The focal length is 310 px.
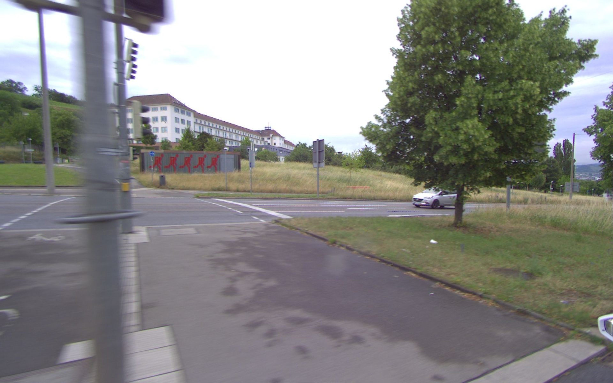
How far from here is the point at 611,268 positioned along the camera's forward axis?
580 centimetres

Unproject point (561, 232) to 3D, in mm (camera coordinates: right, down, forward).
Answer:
(7824, 1143, 9741)

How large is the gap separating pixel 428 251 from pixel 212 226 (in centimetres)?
535

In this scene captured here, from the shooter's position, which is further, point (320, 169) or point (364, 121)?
point (320, 169)

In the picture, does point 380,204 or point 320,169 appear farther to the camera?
point 320,169

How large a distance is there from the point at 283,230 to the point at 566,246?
6.88 m

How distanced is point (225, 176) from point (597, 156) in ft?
101

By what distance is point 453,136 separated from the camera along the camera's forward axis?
8.25m

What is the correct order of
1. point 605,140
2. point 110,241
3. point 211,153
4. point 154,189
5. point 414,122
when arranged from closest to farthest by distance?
point 110,241
point 414,122
point 605,140
point 154,189
point 211,153

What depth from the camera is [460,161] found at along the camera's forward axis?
9026 millimetres

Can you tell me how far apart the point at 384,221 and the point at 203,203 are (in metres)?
8.36

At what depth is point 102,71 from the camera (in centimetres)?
172

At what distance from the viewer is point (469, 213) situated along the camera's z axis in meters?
14.4

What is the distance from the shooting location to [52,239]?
20.3 feet

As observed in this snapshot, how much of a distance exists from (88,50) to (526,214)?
48.7 feet

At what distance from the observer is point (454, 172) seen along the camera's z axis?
9267mm

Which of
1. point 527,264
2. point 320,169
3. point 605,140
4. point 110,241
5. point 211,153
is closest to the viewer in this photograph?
point 527,264

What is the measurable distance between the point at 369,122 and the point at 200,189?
1783 cm

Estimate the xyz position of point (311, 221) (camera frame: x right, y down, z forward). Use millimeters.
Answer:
(64, 788, 9320)

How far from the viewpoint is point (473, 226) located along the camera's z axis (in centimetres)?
995

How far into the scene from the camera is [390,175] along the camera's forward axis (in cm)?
5664

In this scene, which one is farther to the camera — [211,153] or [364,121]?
[211,153]

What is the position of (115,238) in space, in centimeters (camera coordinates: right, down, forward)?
(-400, 88, 649)
